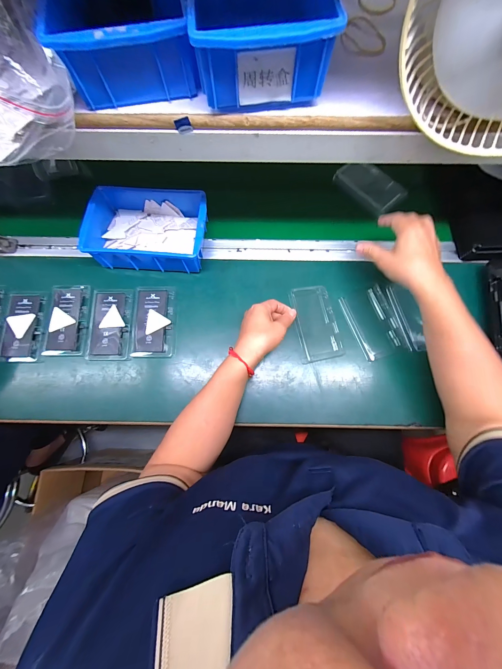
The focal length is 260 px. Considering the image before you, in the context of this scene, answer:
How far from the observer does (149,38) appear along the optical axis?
22.8 centimetres

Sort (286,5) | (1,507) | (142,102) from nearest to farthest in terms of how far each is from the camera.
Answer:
(142,102) → (286,5) → (1,507)

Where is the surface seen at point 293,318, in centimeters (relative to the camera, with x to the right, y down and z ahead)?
(6.8, -2.6, 42.2)

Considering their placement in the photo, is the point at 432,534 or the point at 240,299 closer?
the point at 432,534

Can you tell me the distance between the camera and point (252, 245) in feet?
1.659

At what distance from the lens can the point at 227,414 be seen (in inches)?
15.15

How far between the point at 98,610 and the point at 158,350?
1.084 feet

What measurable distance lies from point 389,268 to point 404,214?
0.313 ft

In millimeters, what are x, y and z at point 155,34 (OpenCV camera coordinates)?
(-83, -261, 228)

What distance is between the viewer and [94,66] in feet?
0.805

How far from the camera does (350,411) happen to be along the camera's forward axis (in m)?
0.435

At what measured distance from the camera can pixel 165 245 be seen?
46.8 cm

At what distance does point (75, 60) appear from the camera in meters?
0.239

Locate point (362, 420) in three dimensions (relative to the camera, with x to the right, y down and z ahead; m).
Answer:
(0.183, 0.141, 0.431)

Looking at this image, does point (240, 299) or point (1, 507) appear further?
point (1, 507)

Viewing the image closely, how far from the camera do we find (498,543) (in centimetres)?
19.9

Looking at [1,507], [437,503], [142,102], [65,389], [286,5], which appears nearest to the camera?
[437,503]

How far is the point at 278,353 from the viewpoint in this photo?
459mm

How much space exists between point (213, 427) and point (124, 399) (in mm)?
179

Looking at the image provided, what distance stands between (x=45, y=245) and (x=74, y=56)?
0.365 m

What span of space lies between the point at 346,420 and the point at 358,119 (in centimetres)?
40.6

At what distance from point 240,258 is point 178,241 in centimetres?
11.6

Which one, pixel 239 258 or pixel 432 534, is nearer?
pixel 432 534
